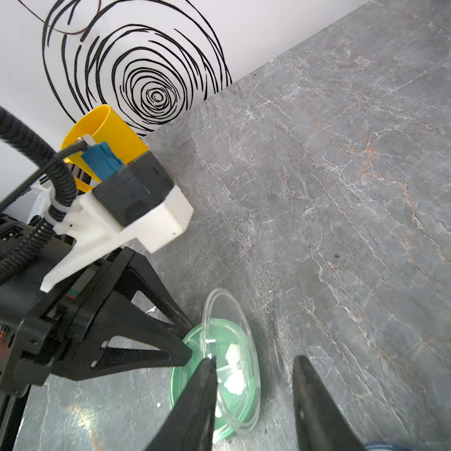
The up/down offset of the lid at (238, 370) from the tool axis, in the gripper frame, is 0.080 metres down.
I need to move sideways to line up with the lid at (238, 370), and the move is 0.011 metres left.
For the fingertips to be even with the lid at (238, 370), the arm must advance 0.055 metres.
